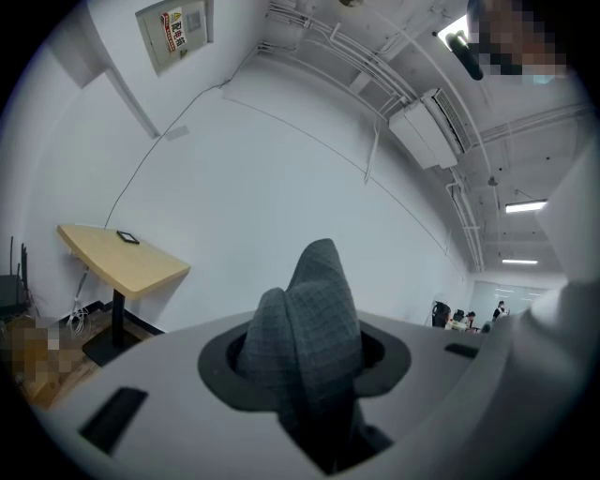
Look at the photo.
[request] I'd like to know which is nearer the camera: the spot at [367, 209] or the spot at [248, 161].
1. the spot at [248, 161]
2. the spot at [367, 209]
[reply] 1
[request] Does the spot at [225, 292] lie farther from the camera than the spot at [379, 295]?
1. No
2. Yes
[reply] 1
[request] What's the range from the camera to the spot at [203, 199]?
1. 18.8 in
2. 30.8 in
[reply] 2
